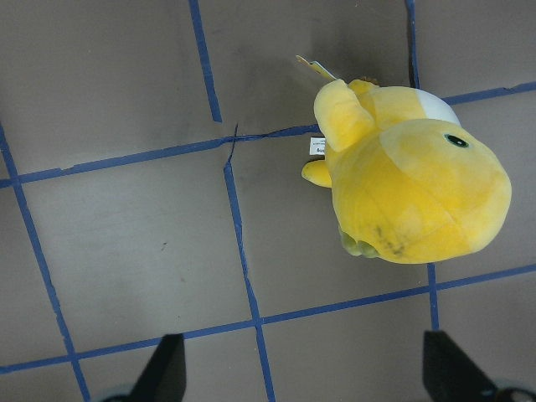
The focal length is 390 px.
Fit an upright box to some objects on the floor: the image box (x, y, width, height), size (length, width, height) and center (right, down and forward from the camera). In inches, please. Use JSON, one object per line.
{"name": "yellow plush toy", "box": [302, 80, 210, 183], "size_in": [5.7, 5.5, 8.8], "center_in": [4.6, -1.5, 14.1]}

